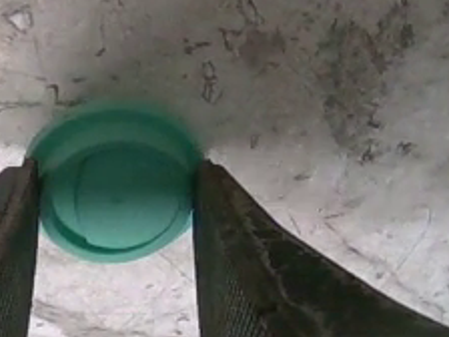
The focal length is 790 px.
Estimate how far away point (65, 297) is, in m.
0.180
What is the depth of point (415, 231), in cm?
16.9
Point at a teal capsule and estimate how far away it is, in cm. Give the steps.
Position in the image: (115, 181)
Edges: (115, 105), (115, 261)
Apparent size = 261 - 105 = 156 px
Real size ≈ 3.2 cm
Depth = focal length × real size / apparent size = 790 × 3.2 / 156 = 16.2 cm
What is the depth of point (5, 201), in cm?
12.0
